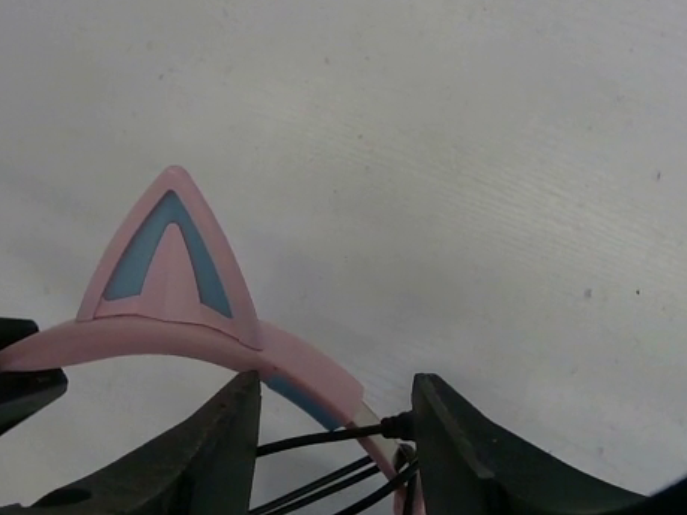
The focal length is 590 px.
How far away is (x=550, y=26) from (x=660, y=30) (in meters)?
0.05

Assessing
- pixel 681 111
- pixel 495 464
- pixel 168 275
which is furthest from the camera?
pixel 681 111

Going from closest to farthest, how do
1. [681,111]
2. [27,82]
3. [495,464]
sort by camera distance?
[495,464] → [681,111] → [27,82]

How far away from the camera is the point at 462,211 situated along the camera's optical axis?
0.30m

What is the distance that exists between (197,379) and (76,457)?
95 mm

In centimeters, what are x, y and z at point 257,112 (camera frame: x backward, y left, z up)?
(-31.8, 4.6, 7.7)

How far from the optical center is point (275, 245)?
0.32 m

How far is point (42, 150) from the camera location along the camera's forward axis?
34.5 centimetres

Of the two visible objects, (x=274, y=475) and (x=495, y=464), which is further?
(x=274, y=475)

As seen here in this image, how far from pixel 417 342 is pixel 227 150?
5.72 inches

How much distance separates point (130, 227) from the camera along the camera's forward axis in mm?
155

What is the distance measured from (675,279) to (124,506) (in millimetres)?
282

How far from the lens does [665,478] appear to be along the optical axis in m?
0.28

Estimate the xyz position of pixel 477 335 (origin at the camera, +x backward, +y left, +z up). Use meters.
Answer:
(-0.297, -0.068, -0.040)

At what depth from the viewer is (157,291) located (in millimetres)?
156

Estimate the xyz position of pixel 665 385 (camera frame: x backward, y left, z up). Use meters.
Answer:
(-0.280, -0.156, -0.062)

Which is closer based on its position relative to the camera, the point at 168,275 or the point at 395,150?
the point at 168,275

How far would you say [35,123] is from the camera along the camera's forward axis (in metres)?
0.34

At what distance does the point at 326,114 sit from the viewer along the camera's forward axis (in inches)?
12.24

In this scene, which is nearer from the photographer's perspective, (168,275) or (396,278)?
(168,275)

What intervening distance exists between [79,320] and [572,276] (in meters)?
0.23

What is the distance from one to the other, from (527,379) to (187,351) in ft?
0.64

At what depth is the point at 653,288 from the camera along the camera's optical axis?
281 millimetres
